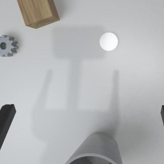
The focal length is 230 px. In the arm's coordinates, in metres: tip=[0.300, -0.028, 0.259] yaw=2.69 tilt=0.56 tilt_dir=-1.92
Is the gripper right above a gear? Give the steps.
Gear: pixel (2, 46)
Where the gripper would land: (108, 75)
Error right in the image ≈ -0.150 m
Error up in the image ≈ 0.041 m
Image right, in the arm's axes = (cos(yaw), sin(yaw)) = (cos(2.69), sin(2.69)) = (-0.900, 0.436)
Image up, in the arm's axes = (-sin(yaw), cos(yaw)) = (-0.436, -0.900)
Move = error right × image right + error up × image up = -0.150 × (-0.900, 0.436) + 0.041 × (-0.436, -0.900) = (0.117, -0.102) m
Target = tip + move = (0.300, -0.028) + (0.117, -0.102) = (0.417, -0.130) m
Distance to move = √(0.117² + (-0.102)²) = 0.155 m
Lined up (within 0.02 m)? 0.155 ≥ 0.02, so no
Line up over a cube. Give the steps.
Cube: pixel (38, 9)
Where the gripper would land: (108, 75)
Error right in the image ≈ -0.087 m
Error up in the image ≈ 0.085 m
Image right, in the arm's axes = (cos(yaw), sin(yaw)) = (cos(2.69), sin(2.69)) = (-0.900, 0.436)
Image up, in the arm's axes = (-sin(yaw), cos(yaw)) = (-0.436, -0.900)
Move = error right × image right + error up × image up = -0.087 × (-0.900, 0.436) + 0.085 × (-0.436, -0.900) = (0.041, -0.114) m
Target = tip + move = (0.300, -0.028) + (0.041, -0.114) = (0.341, -0.142) m
Distance to move = √(0.041² + (-0.114)²) = 0.121 m
Lined up before the move (within 0.02 m)? 0.121 ≥ 0.02, so no
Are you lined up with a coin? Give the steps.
Coin: pixel (108, 41)
Where the gripper would land: (108, 75)
Error right in the image ≈ 0.001 m
Error up in the image ≈ 0.047 m
Image right, in the arm's axes = (cos(yaw), sin(yaw)) = (cos(2.69), sin(2.69)) = (-0.900, 0.436)
Image up, in the arm's axes = (-sin(yaw), cos(yaw)) = (-0.436, -0.900)
Move = error right × image right + error up × image up = 0.001 × (-0.900, 0.436) + 0.047 × (-0.436, -0.900) = (-0.021, -0.042) m
Target = tip + move = (0.300, -0.028) + (-0.021, -0.042) = (0.279, -0.070) m
Distance to move = √((-0.021)² + (-0.042)²) = 0.047 m
Lined up (within 0.02 m)? 0.047 ≥ 0.02, so no
